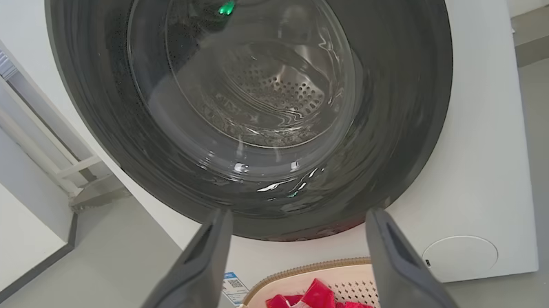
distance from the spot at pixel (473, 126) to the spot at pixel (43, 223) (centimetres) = 164.5
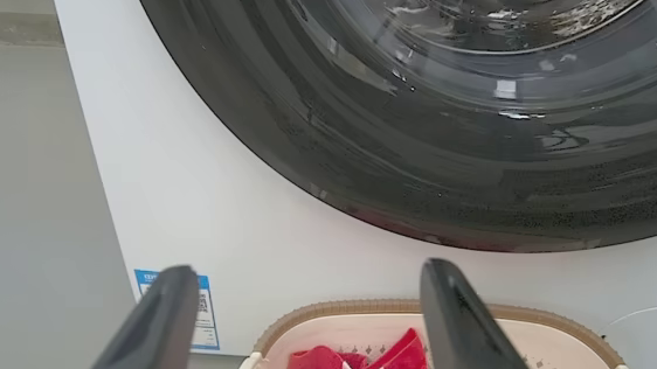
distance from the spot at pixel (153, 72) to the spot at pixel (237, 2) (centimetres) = 8.6
